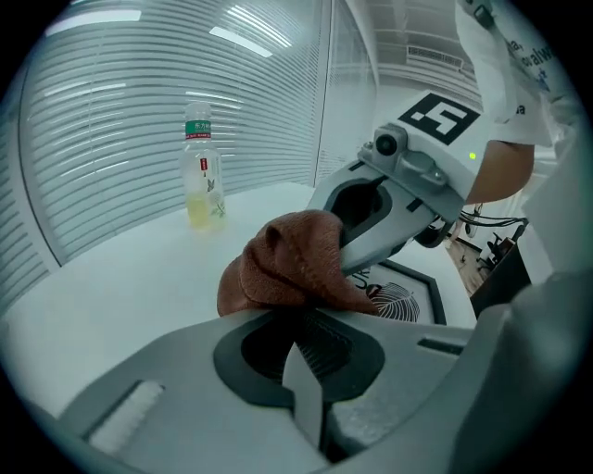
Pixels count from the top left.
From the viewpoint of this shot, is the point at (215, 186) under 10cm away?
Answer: no
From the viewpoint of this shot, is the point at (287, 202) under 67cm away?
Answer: yes
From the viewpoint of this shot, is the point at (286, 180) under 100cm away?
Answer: yes
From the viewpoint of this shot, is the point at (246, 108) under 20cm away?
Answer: no
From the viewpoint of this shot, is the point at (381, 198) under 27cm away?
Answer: yes
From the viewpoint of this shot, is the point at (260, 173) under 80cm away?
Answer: yes
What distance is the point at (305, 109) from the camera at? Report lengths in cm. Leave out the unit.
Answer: 54.2
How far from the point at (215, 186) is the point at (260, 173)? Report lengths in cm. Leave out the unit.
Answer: 33.1
